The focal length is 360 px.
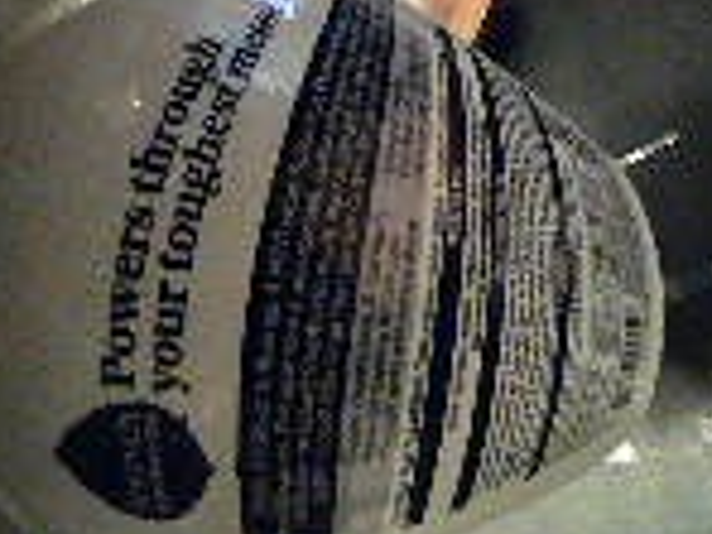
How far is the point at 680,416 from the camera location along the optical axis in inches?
3.90

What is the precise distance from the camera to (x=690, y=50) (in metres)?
0.12

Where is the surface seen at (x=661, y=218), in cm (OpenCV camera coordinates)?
(13.5, -2.2, 12.2)

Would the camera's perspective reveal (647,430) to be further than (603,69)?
No

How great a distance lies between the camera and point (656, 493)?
10.1 centimetres

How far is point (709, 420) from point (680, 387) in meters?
0.02

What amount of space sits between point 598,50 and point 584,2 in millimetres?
68

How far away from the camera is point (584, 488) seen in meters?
0.13

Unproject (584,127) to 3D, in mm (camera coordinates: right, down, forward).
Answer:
(128, -86, 176)

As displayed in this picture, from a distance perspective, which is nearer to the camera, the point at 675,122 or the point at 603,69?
the point at 675,122

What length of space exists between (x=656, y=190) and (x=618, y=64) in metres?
0.10

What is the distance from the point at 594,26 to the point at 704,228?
0.18 metres

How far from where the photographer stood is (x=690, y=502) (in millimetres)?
87

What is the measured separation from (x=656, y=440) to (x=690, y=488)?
26 mm

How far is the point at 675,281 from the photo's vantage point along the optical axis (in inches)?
4.37

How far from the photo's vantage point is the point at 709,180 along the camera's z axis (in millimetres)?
102

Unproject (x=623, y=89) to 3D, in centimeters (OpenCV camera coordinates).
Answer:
(14.3, -10.8, 15.5)

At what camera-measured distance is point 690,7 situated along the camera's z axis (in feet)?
0.39

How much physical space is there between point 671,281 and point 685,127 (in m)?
0.08

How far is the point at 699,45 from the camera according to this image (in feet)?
0.36

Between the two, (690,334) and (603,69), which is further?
(603,69)
